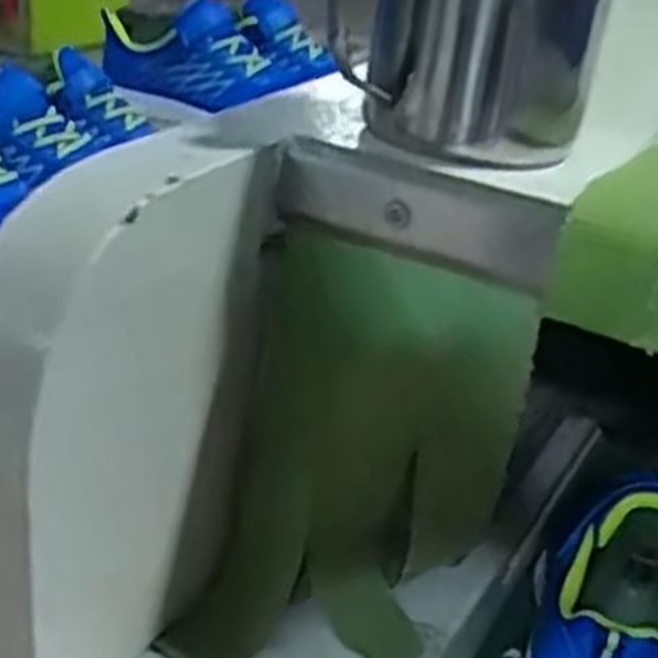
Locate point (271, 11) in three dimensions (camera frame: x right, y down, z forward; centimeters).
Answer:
(-5.2, -28.3, 96.7)

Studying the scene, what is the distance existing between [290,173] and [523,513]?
24.7 cm

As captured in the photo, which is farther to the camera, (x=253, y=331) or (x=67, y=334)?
(x=253, y=331)

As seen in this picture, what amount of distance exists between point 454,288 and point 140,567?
0.204 m

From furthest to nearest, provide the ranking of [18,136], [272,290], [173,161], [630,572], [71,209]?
[18,136] > [630,572] > [272,290] > [173,161] > [71,209]

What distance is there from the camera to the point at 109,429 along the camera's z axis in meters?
0.430

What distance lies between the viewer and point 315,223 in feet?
1.362

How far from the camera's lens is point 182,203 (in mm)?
359

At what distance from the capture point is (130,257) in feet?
1.126

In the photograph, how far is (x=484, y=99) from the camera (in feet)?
1.356

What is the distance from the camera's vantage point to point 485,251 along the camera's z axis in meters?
0.430

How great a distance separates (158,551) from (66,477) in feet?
0.242

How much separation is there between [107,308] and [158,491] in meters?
0.137

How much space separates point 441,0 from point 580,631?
0.890 feet

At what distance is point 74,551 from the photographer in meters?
0.488

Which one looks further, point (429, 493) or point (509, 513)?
point (509, 513)

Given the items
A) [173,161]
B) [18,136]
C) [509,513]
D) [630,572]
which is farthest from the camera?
[18,136]

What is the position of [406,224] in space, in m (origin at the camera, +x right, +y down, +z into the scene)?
(0.028, -0.038, 0.397)

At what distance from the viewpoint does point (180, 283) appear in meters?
0.381

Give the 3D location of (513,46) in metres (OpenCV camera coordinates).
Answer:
(0.068, -0.104, 0.404)

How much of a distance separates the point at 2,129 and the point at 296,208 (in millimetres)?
375

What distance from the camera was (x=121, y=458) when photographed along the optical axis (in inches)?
17.65

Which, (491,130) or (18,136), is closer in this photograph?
(491,130)
